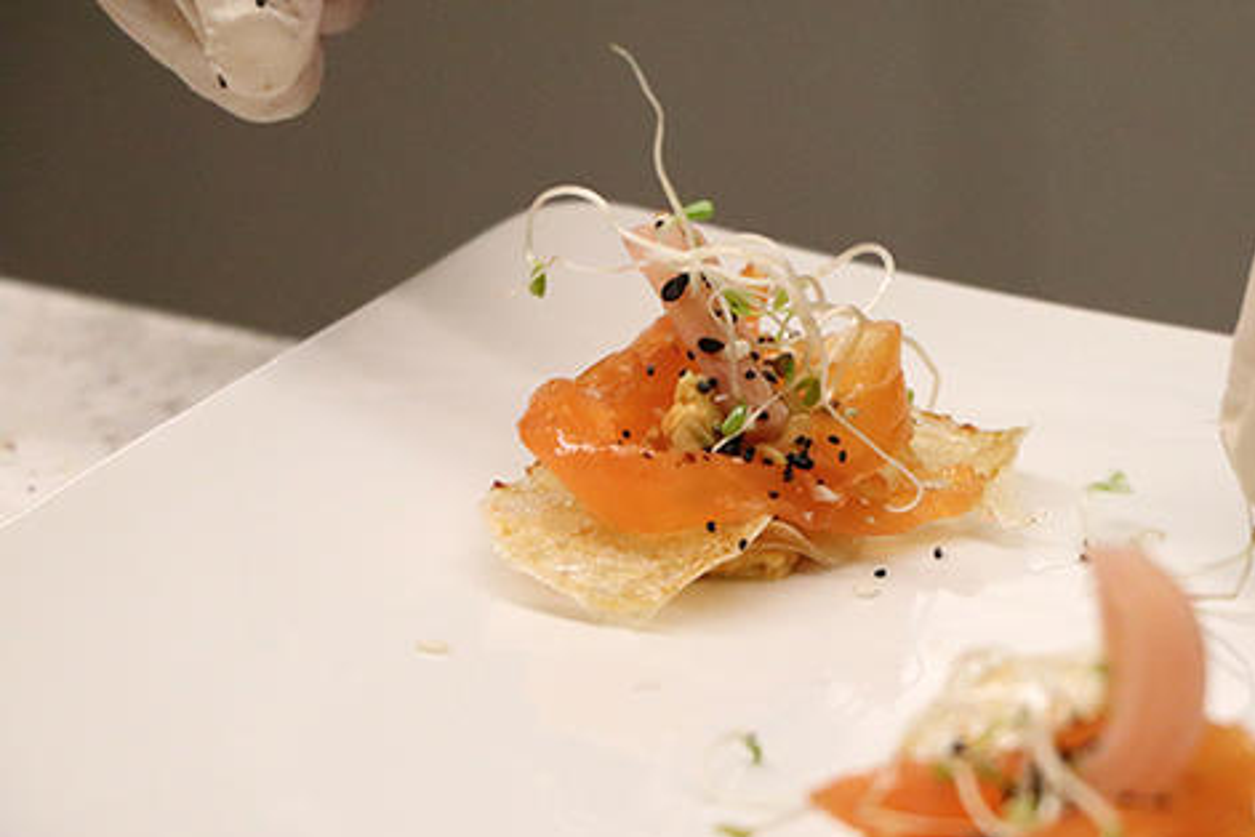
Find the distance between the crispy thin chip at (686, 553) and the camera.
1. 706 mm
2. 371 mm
2.

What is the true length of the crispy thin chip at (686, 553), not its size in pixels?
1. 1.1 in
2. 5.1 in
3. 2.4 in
3.

